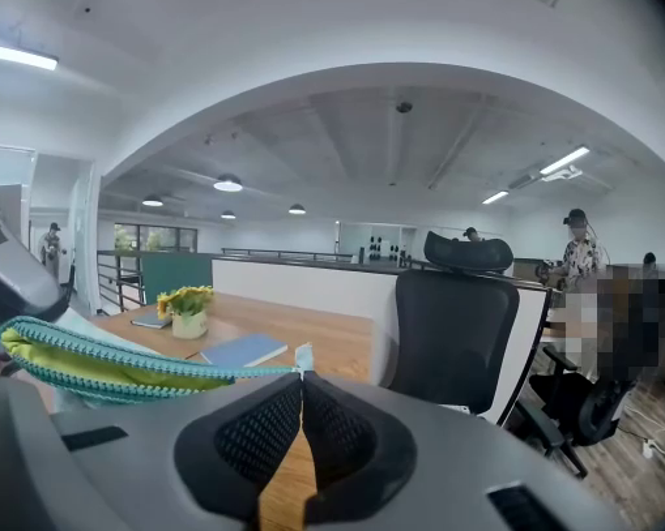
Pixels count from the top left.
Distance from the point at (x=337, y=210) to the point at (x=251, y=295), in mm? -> Around 4941 mm.
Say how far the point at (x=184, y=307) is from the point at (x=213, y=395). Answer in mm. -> Around 596 mm.
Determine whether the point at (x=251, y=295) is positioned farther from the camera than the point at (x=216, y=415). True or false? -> True.
